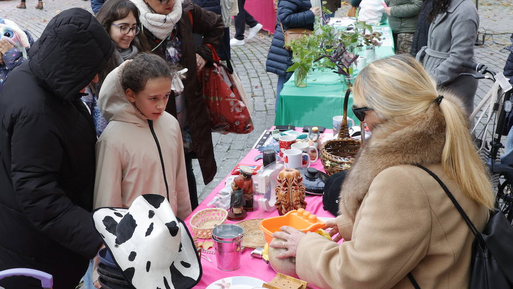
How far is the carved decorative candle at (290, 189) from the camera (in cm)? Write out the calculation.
Edges: (286, 168), (286, 213)
Real size ≈ 23.1 cm
Size in the image = 213 − 168 = 45 px
Focal length ≈ 590 px
Distance from the camera = focal length × real size / size in the image = 590 × 23.1 / 45 = 302.9 cm
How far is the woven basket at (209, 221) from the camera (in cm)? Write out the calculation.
Edges: (189, 219), (226, 219)
Real size ≈ 18.3 cm
Size in the image = 226 − 189 = 37 px
Distance from the camera = focal length × real size / size in the image = 590 × 18.3 / 37 = 291.8 cm
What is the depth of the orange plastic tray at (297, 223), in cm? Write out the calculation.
Edges: (264, 237), (324, 221)
Real size ≈ 29.3 cm
Size in the image = √((324 − 264)² + (237 − 221)²) = 62 px
Distance from the camera = focal length × real size / size in the image = 590 × 29.3 / 62 = 278.8 cm
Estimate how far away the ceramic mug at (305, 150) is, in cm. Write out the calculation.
Edges: (293, 143), (316, 160)
Real size ≈ 18.3 cm
Size in the image = √((316 − 293)² + (160 − 143)²) = 29 px
Distance from the camera = focal length × real size / size in the image = 590 × 18.3 / 29 = 372.3 cm
